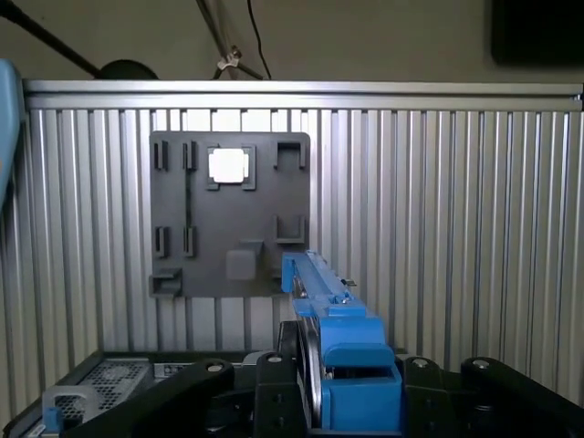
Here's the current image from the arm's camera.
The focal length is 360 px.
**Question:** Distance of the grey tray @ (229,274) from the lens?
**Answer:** The camera is 13.3 in from the grey tray @ (229,274).

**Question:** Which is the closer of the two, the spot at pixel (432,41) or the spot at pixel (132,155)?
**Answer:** That would be the spot at pixel (132,155).

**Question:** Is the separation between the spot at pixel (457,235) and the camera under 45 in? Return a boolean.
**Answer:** True

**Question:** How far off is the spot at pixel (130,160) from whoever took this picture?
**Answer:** About 18.3 in.

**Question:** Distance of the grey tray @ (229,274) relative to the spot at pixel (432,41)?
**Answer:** Best guess: 51.4 in.

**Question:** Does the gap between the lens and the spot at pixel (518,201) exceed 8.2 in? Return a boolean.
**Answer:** True

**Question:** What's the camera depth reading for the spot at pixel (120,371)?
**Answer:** Somewhere near 17.4 in.

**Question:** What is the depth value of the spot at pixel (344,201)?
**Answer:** I'd say 18.9 in.

